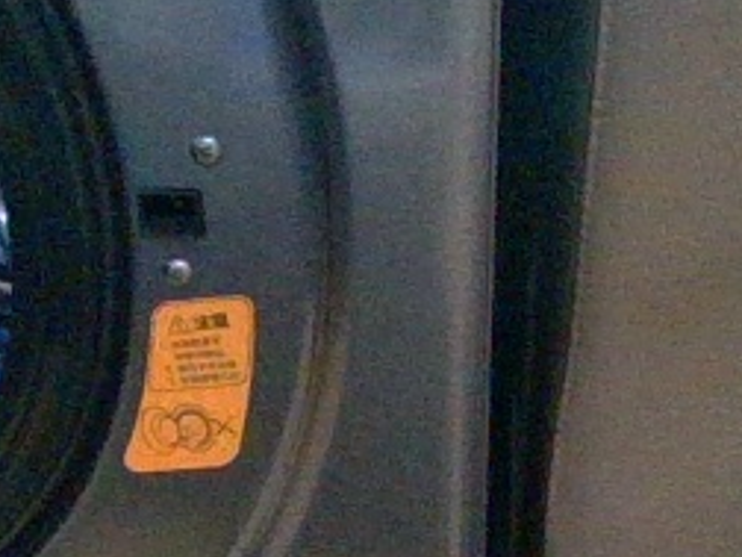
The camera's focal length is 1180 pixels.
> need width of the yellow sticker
About 1.2in.
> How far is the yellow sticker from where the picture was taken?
About 14.1in.
